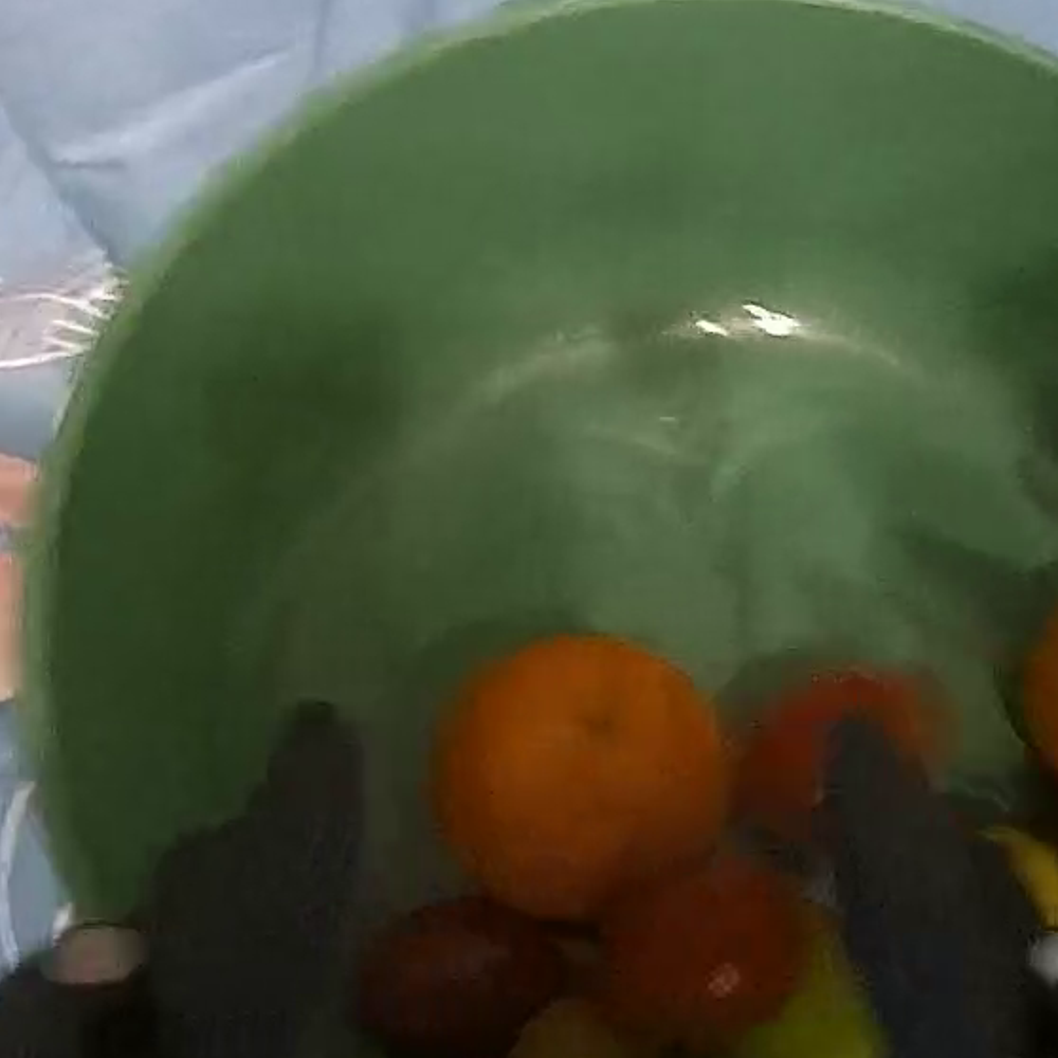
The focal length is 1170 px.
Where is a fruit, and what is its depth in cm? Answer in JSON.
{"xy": [583, 799], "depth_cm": 15.9}
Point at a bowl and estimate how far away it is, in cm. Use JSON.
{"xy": [412, 268], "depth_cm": 19.9}
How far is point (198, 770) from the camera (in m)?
0.157
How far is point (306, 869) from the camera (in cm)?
9.2
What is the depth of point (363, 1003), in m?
0.159
